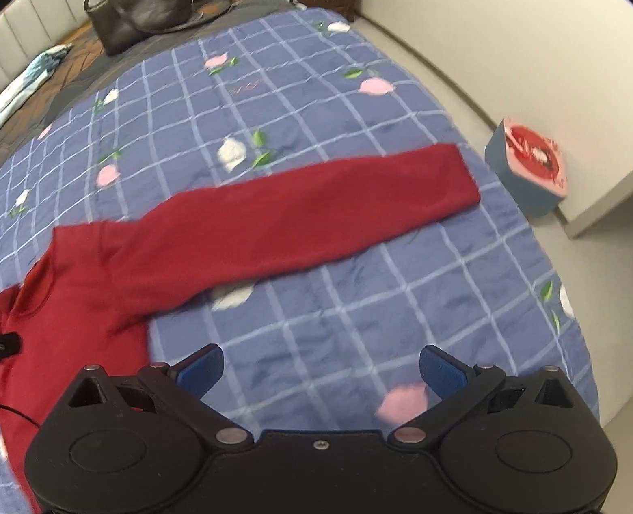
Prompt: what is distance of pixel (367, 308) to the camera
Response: about 0.282 m

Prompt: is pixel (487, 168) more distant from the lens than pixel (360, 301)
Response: yes

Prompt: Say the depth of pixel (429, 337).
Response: about 0.267 m

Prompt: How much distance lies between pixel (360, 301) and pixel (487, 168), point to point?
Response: about 0.246 m

